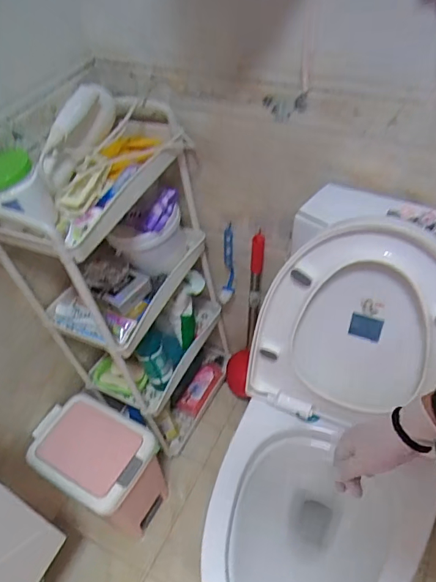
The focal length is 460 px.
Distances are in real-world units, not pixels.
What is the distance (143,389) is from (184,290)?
28.3 cm

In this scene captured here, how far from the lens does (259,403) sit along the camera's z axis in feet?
3.204

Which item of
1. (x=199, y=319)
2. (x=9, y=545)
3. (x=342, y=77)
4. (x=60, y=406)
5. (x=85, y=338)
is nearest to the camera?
(x=342, y=77)

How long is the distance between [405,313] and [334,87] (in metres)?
0.378

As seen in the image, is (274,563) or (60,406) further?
(60,406)

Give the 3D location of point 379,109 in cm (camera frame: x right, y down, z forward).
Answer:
(25.3, -28.3, 72.3)

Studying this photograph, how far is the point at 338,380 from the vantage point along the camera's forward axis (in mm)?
866

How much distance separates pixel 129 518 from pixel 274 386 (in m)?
0.581

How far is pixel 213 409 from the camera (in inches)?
56.05

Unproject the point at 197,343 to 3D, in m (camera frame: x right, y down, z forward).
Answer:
(-0.054, 0.139, 1.220)

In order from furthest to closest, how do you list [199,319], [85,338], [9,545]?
[199,319] → [85,338] → [9,545]

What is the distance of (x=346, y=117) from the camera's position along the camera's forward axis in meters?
0.759

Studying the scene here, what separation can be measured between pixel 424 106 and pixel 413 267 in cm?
23.7

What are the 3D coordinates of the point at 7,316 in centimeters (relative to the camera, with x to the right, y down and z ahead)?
(-41.2, 4.9, 89.6)

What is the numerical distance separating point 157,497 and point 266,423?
18.22 inches

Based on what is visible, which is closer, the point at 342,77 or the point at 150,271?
the point at 342,77

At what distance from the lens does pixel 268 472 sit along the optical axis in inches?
42.17

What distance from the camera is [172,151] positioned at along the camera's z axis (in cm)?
83.2

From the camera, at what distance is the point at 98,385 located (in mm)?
1126

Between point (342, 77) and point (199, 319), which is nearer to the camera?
point (342, 77)

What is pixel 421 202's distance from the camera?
0.786 m

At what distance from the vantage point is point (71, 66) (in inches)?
34.45

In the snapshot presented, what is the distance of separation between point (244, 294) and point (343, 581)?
0.672 metres
